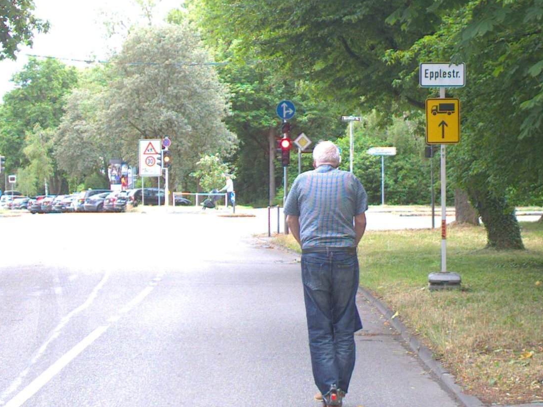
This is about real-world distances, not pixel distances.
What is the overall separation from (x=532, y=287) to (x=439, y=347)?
7155 millimetres

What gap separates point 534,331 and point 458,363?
5.33ft

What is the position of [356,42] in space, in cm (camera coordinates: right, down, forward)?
(172, -324, 3487)

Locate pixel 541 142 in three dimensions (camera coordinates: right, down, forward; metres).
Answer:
(4.05, -0.91, 25.84)

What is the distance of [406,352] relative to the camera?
55.7 ft

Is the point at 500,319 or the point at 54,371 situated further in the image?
the point at 500,319

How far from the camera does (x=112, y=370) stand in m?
14.8

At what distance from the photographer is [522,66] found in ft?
73.7

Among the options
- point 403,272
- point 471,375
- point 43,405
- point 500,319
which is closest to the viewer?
point 43,405

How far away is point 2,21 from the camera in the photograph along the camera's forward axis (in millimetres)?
37346

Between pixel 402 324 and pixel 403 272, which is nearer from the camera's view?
pixel 402 324

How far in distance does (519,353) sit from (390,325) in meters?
5.18

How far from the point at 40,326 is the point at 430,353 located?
494 cm

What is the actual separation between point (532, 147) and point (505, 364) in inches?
394

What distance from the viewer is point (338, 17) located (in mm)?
31553

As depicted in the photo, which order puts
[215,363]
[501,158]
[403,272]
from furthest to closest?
[403,272] > [501,158] > [215,363]

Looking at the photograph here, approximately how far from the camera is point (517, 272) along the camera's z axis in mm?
27091

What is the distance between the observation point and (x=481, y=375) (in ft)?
46.0

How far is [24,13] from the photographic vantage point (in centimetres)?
3537

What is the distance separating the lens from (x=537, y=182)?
26586 millimetres

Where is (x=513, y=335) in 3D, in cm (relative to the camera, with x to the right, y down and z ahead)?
(222, 120, 1579)

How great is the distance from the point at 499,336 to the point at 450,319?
2.02 metres
